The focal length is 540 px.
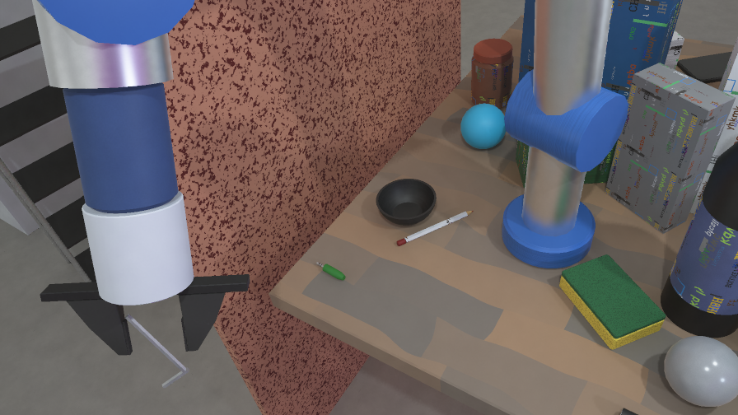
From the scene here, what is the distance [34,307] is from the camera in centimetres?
162.4

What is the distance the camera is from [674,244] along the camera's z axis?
641mm

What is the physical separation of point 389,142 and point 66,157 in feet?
3.284

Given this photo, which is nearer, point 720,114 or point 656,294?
point 720,114

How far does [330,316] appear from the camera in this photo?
62.4cm

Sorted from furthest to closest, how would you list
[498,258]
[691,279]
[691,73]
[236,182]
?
1. [691,73]
2. [236,182]
3. [498,258]
4. [691,279]

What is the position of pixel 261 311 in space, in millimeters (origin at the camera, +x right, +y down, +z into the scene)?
(-181, 176, 910)

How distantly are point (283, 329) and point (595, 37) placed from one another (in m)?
0.734

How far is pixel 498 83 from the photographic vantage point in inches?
33.26

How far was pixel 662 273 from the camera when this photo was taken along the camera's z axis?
61.3cm

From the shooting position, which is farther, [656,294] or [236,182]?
[236,182]

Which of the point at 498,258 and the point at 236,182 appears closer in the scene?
the point at 498,258

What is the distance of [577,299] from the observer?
0.583m

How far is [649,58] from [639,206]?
0.182 metres

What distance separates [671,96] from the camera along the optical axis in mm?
565

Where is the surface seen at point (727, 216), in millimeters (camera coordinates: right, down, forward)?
(303, 7, 455)

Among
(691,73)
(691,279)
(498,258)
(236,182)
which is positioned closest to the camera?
(691,279)

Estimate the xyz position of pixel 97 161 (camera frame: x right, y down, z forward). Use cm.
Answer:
(-14.4, -2.4, 28.7)

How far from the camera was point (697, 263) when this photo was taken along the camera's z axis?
0.505 meters

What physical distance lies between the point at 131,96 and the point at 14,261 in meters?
1.846

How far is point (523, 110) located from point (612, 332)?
238 millimetres

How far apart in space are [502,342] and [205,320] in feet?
1.121

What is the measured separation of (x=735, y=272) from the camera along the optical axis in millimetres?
482
